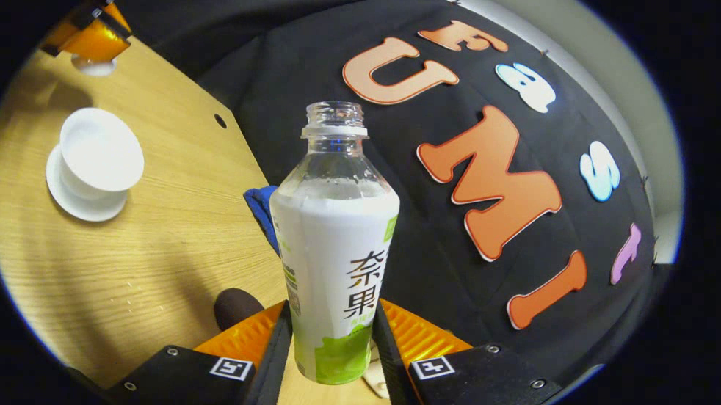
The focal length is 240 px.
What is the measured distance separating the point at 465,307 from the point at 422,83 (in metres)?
0.636

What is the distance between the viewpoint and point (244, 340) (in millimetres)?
86

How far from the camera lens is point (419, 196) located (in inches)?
19.50

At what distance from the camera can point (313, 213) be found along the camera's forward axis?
86 millimetres

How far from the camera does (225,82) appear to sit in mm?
504

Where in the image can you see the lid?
(95, 65)

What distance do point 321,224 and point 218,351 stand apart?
8.5 centimetres

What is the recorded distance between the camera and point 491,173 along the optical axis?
474mm

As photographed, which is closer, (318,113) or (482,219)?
(318,113)

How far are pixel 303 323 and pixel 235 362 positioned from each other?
5.1 centimetres

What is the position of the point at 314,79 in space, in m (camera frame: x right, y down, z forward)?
(-0.113, -0.378, 0.547)

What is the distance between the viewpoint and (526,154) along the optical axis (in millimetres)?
474

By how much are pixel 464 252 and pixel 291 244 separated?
45.9cm

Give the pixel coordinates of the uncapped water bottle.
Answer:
(334, 238)

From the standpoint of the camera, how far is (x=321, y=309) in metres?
0.102

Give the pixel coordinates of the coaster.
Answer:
[234, 307]

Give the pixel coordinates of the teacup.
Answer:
(100,150)

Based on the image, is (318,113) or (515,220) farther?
(515,220)

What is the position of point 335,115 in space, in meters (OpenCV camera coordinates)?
(-0.011, -0.045, 0.101)

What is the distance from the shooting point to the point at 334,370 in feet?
0.382

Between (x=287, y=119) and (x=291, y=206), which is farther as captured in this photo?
(x=287, y=119)
